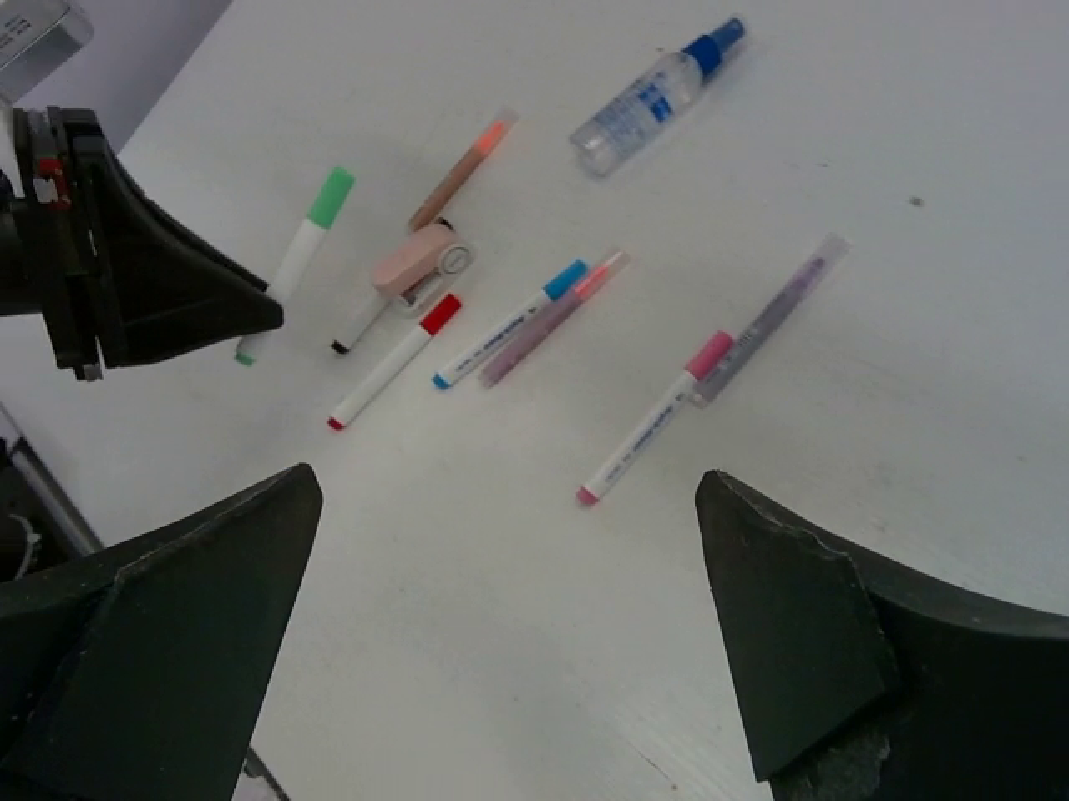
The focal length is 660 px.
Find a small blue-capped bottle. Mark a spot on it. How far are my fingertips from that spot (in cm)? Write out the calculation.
Where the fingertips would meet: at (507, 483), depth ≈ 14.9 cm
Small blue-capped bottle: at (643, 109), depth ≈ 41.7 cm
Forward = object depth - fingertip depth = 41.7 - 14.9 = 26.8 cm
Right of the fingertips ≈ 7.6 cm
Down from the fingertips ≈ -21.0 cm
Distance = √(forward² + right² + down²) = √(26.8² + 7.6² + (-21.0)²) = 34.9 cm
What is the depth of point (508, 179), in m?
0.47
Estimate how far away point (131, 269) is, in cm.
28.7
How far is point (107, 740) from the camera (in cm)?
7.8
